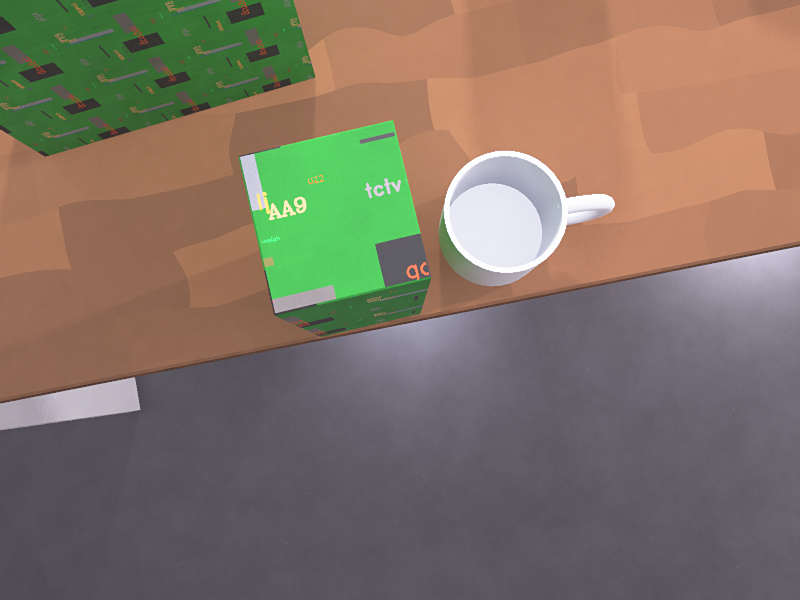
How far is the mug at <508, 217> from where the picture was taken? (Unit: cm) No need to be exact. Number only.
57
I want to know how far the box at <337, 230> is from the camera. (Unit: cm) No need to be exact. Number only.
36
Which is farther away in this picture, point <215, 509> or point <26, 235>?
point <215, 509>
